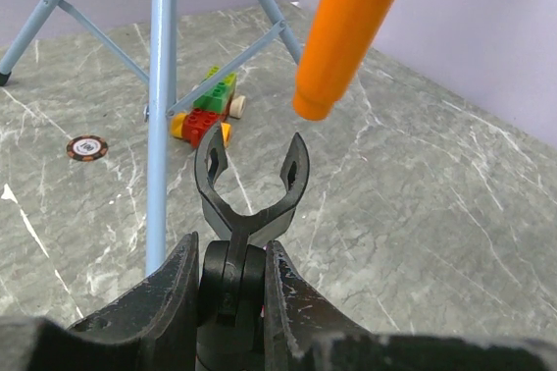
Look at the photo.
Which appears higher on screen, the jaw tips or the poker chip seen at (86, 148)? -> The poker chip seen at (86, 148).
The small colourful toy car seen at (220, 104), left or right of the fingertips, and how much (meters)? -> Left 0.034 m.
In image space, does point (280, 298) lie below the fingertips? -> Yes.
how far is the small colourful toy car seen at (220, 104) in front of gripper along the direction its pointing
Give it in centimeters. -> About 28.4 cm.
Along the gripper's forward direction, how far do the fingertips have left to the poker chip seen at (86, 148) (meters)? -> About 0.229 m.
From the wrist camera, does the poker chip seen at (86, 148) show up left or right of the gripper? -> Left.
